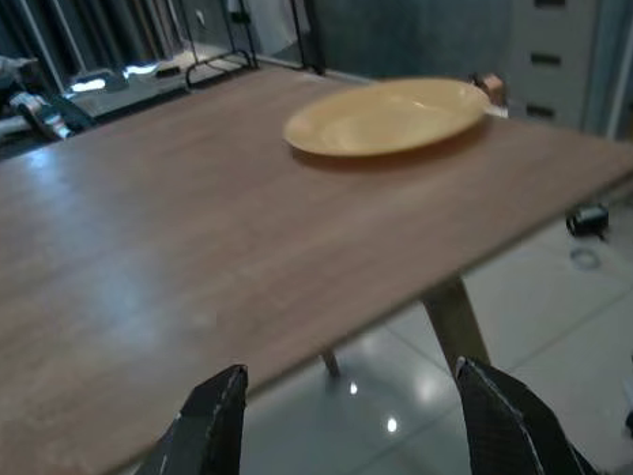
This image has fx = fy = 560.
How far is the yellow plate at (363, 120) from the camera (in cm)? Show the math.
Physical size ≈ 21.0 cm
Edges: (283, 134), (488, 100)
Size in the image = √((488 - 283)² + (134 - 100)²) = 208 px
Distance from the camera = focal length × physical size / size in the image = 560 × 21.0 / 208 = 56.5 cm
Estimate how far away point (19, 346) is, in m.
0.396
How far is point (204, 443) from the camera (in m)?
0.079
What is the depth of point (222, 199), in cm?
52.1
